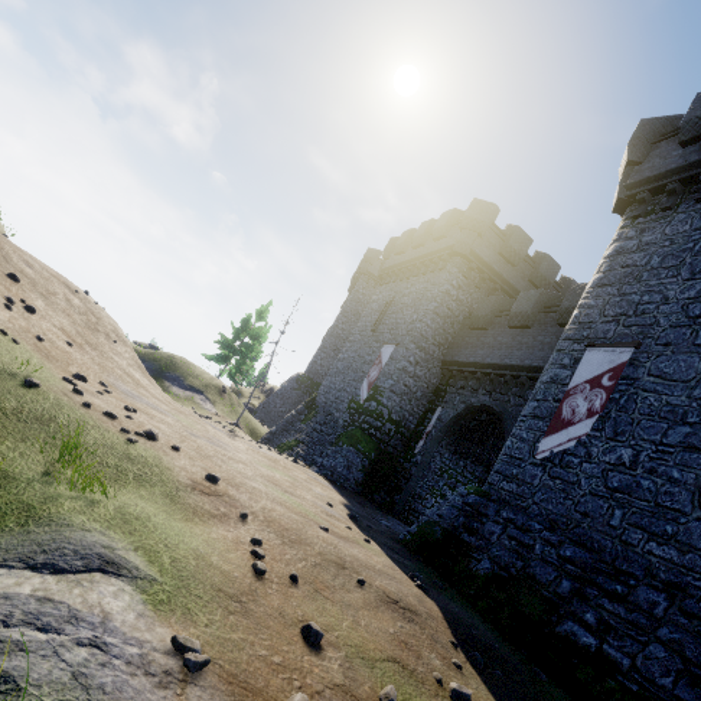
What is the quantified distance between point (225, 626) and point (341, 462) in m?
18.1

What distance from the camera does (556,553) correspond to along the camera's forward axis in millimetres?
10615

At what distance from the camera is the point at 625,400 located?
12103 millimetres

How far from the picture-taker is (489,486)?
46.8 feet

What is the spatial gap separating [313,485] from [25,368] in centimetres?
1005

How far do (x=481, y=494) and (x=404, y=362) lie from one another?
1154 centimetres

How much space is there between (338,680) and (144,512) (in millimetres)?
3124

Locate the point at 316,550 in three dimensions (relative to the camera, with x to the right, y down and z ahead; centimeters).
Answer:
(-59, 349, 780)

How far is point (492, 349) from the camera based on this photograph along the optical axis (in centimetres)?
2231

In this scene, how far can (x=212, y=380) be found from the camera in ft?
109

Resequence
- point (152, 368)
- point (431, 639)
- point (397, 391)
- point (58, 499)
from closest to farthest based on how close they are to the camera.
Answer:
point (58, 499) → point (431, 639) → point (397, 391) → point (152, 368)

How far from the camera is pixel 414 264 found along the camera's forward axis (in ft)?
98.9

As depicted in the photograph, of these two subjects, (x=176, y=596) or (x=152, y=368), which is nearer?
(x=176, y=596)

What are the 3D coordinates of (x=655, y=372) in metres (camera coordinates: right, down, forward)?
(7.88, 0.61, 11.85)

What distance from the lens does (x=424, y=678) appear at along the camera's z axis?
5861 mm

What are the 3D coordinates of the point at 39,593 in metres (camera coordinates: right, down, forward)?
(-2.65, 2.08, 3.82)

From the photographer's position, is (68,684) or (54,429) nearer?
(68,684)

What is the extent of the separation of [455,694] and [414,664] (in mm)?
613

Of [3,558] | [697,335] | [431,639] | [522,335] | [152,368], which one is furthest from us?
[152,368]

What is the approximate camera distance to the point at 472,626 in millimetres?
8461

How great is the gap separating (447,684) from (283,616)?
2.68 meters

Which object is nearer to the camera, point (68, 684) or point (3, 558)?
point (68, 684)

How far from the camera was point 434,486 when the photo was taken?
2274cm
